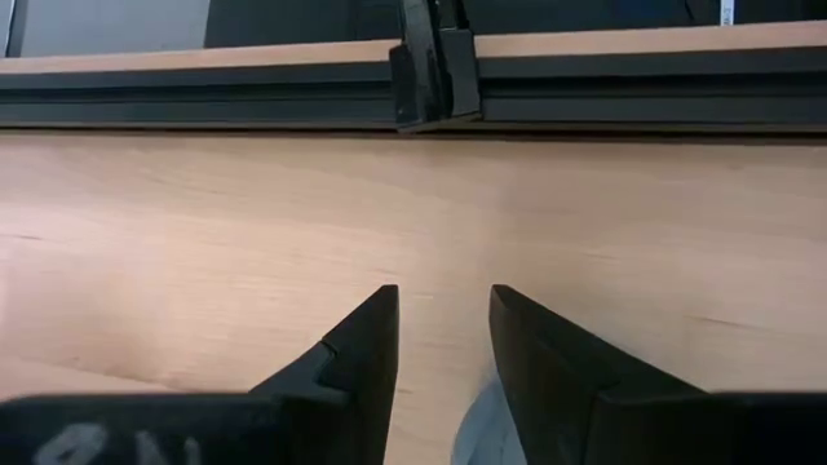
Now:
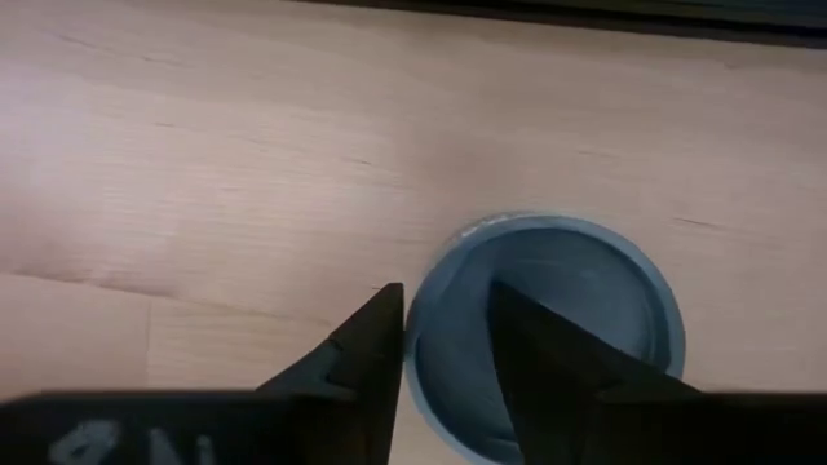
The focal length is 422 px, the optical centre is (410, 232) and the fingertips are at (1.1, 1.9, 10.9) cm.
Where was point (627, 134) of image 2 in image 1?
[634, 238]
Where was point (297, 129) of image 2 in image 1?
[337, 246]
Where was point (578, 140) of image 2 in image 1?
[587, 245]
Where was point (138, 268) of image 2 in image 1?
[197, 369]
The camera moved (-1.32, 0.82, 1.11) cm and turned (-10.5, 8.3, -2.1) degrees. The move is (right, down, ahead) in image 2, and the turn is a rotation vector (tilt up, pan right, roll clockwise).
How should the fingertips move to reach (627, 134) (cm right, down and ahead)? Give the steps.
In image 1: (634, 238)
Lens distortion: small
Corrected for the turn = (634, 238) rotated by (10.5, -8.3, 2.1) degrees = (564, 169)
Shift in x = 564 - 627 = -63 px
Pixels from centre = 564 - 410 = 154 px
Depth = (focal length * move right - pixels from centre * move ahead) / shift = (422 * (-1.32) - 154 * 1.11) / (-63) = (-557.04 - 170.94) / (-63) = -727.98 / (-63) = 11.6 cm
Right of the camera = (x - centre x) * depth / focal length = (627 - 410) * 11.6 / 422 = 6.0 cm
Down from the camera = (y - centre y) * depth / focal length = (134 - 232) * 11.6 / 422 = -2.7 cm
From the fingertips = (right, down, depth) - fingertips = (6.0, -2.7, 11.6) - (1.1, 1.9, 10.9) = (4.9, -4.6, 0.7) cm
Between the fingers? no
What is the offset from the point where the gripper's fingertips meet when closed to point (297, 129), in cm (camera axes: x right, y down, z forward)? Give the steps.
In image 1: (337, 246)
Lens distortion: small
Corrected for the turn = (337, 246) rotated by (10.5, -8.3, 2.1) degrees = (272, 163)
Shift in y = 163 - 129 = 34 px
Pixels from centre = 163 - 232 = -69 px
Depth = (focal length * move down - pixels from centre * move ahead) / shift = (422 * 0.82 - (-69) * 1.11) / 34 = (346.04 - (-76.59)) / 34 = 422.63 / 34 = 12.4 cm
Right of the camera = (x - centre x) * depth / focal length = (297 - 410) * 12.4 / 422 = -3.3 cm
Down from the camera = (y - centre y) * depth / focal length = (129 - 232) * 12.4 / 422 = -3.0 cm
From the fingertips = (right, down, depth) - fingertips = (-3.3, -3.0, 12.4) - (1.1, 1.9, 10.9) = (-4.4, -4.9, 1.5) cm
Between the fingers? no
